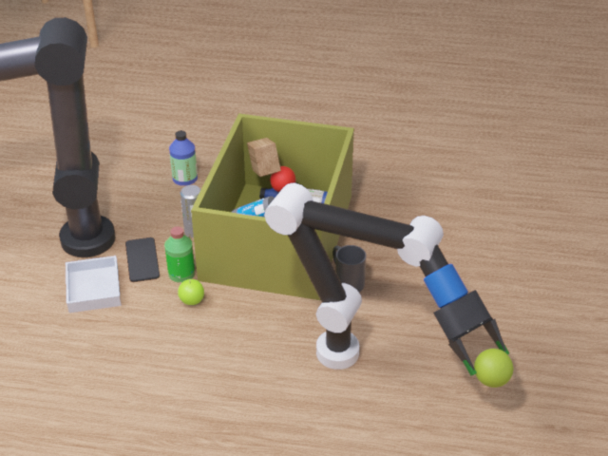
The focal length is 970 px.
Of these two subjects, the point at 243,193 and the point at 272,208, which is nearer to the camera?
the point at 272,208

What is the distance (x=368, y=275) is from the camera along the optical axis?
2.334 m

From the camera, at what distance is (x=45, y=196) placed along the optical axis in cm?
256.5

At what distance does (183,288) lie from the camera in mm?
2225

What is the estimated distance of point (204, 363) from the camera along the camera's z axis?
6.952 feet

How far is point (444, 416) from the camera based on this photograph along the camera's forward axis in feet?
6.588

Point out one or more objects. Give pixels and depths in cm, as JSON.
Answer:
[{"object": "mug", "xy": [351, 265], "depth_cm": 222.3}, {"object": "bottle", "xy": [180, 256], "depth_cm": 225.8}]

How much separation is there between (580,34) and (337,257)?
1.481 metres

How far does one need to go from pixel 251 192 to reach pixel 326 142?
0.260 metres

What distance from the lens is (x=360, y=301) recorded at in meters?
2.052

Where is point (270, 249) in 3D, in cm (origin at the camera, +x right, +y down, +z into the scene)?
(-7.7, 4.9, 219.7)

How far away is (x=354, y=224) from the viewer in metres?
1.929

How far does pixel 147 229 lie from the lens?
2462 mm

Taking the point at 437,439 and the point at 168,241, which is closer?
the point at 437,439

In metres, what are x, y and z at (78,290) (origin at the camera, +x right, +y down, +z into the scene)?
(-0.534, 0.147, 2.289)

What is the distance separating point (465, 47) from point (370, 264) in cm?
111.2

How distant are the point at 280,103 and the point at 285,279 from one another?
82.5cm
